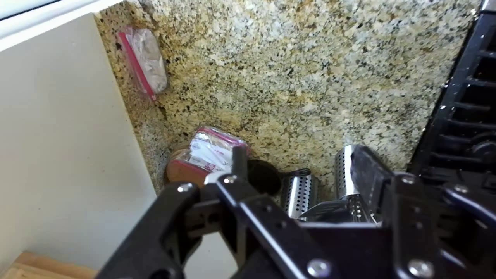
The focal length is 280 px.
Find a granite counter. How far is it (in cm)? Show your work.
Position in the image: (290, 85)
Edge pixels: (123, 99), (436, 99)
Size in pixels = 436 - 123 = 313 px
Physical size ≈ 75.9 cm
Depth = focal length × physical size / size in pixels = 280 × 75.9 / 313 = 67.9 cm
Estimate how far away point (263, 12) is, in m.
0.62
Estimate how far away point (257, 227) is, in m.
0.09
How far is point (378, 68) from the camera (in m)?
0.64
